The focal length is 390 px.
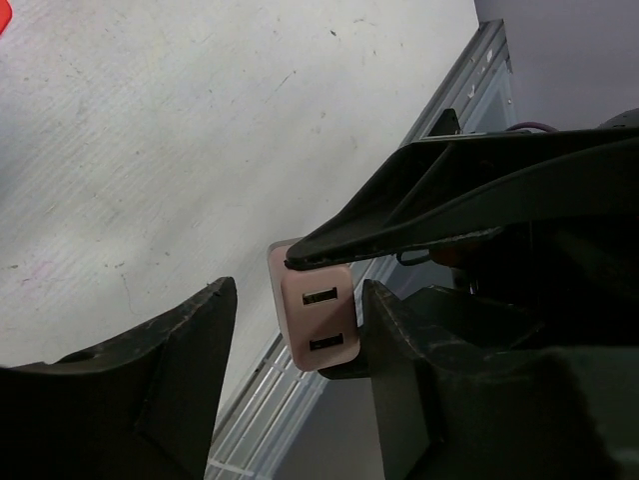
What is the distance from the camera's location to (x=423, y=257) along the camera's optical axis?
496 millimetres

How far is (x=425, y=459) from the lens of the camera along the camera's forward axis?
7.3 centimetres

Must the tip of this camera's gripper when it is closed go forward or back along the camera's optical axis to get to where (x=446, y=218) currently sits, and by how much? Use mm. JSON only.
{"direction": "back", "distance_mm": 26}

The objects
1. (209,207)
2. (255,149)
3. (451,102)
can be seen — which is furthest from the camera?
(451,102)

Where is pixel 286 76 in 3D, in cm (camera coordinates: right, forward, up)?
(-2.2, 32.8, 14.0)

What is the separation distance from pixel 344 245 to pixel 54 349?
8.34 inches

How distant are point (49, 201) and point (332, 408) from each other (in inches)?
14.55

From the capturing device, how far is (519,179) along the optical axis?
115 millimetres

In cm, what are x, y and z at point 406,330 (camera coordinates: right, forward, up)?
(2.3, 9.3, -2.1)

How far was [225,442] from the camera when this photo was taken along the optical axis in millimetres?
352

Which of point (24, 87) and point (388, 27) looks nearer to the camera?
point (24, 87)

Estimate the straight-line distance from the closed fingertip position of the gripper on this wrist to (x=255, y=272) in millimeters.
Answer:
197

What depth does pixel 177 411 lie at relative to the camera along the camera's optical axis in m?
0.091

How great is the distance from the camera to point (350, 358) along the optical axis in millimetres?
147

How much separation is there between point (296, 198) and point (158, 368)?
289 millimetres

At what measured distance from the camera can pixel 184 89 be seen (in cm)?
26.9

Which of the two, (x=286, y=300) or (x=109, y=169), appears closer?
(x=286, y=300)

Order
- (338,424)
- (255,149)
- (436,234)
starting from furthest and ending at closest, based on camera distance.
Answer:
(338,424), (255,149), (436,234)

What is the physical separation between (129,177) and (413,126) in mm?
343

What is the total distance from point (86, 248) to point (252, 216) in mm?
128

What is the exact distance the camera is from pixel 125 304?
0.266m

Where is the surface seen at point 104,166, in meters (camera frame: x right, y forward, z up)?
(-0.129, 0.242, 0.048)

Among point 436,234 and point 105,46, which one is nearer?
point 436,234

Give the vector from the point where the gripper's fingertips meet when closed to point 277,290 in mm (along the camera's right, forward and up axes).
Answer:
(-7, -5, 0)

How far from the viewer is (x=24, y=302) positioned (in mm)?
224

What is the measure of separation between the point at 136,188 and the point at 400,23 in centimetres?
33.7

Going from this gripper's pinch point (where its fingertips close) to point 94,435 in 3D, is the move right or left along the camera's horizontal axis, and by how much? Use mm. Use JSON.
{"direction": "left", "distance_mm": 29}
